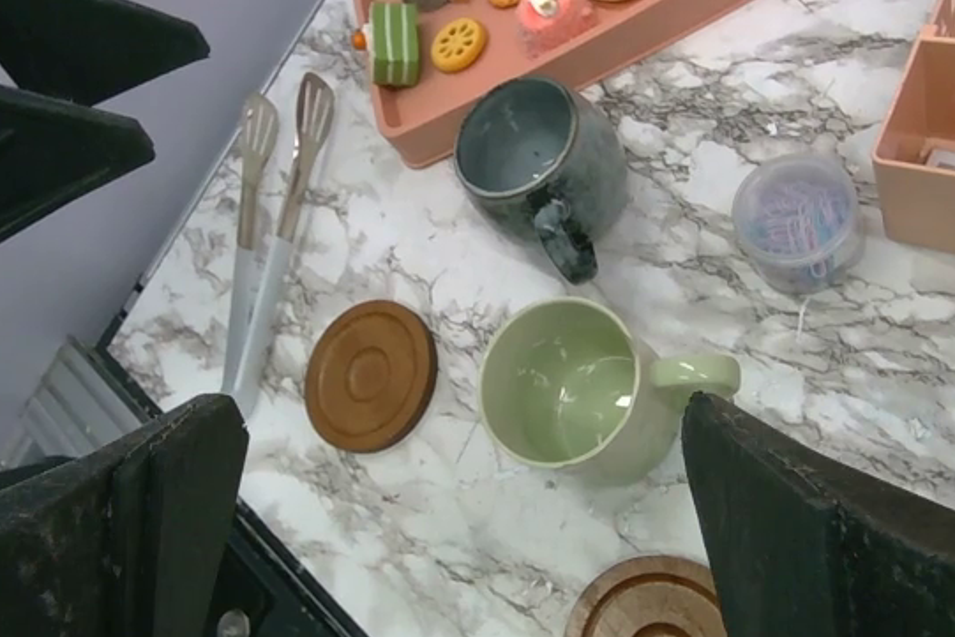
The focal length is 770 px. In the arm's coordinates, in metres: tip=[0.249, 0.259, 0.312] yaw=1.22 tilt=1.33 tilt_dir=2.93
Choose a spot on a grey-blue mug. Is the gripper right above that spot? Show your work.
Grey-blue mug: at (541, 161)
Where the gripper would land: (762, 560)
Offset right in the image ≈ -0.082 m
Offset up in the image ≈ 0.227 m
Image right, in the arm's axes = (cos(yaw), sin(yaw)) = (cos(1.22), sin(1.22)) = (0.344, 0.939)
Image up, in the arm's axes = (-sin(yaw), cos(yaw)) = (-0.939, 0.344)
Move = offset right × image right + offset up × image up = -0.082 × (0.344, 0.939) + 0.227 × (-0.939, 0.344) = (-0.241, 0.001) m
Goal = tip + move = (0.249, 0.259) + (-0.241, 0.001) = (0.008, 0.260) m
Length of the move = √((-0.241)² + 0.001²) = 0.241 m
Lined up (within 0.02 m)? 0.241 ≥ 0.02, so no
